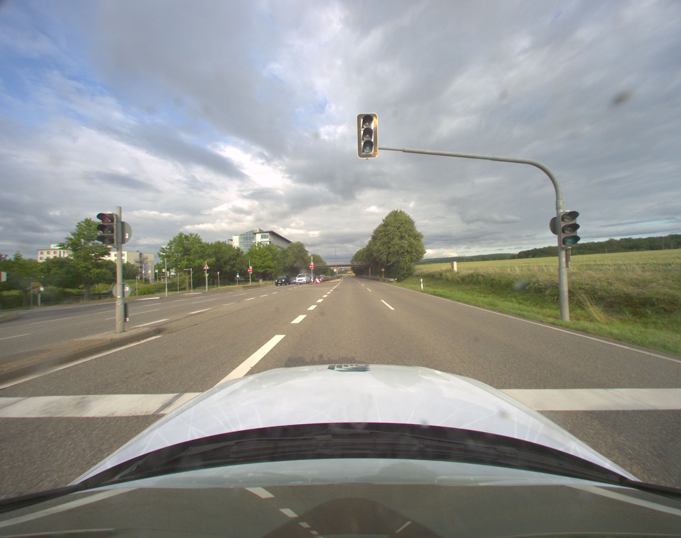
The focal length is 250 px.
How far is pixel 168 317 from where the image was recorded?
10.5 meters

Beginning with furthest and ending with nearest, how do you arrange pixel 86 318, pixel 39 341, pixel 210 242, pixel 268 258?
pixel 268 258 > pixel 210 242 > pixel 86 318 > pixel 39 341

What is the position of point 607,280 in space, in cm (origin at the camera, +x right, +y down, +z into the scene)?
(1067, 54, 1039)

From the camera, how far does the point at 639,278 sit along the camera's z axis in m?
9.65

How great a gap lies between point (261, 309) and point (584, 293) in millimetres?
14163

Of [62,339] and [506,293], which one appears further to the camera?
[506,293]

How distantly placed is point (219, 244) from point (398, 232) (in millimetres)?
47380

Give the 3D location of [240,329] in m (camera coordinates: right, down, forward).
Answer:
(-3.03, 1.77, 7.35)

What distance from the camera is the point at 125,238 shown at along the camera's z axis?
22.3 ft

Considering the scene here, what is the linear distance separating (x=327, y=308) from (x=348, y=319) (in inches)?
116

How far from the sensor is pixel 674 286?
8456 mm

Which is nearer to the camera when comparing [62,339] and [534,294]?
[62,339]

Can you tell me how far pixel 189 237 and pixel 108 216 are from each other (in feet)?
165

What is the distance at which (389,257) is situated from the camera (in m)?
45.9

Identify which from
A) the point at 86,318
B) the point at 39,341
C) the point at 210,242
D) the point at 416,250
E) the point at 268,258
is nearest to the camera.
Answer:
the point at 39,341

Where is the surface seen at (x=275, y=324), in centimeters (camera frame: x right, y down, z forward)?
(-218, 176, 803)

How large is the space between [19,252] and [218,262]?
27875 mm

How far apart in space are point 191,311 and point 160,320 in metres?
2.55

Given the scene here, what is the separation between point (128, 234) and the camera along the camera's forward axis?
6799 millimetres

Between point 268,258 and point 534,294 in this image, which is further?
point 268,258

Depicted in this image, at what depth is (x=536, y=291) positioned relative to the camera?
13.8 m

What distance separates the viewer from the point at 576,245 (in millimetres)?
8025

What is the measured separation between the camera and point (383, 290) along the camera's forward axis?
22303 millimetres
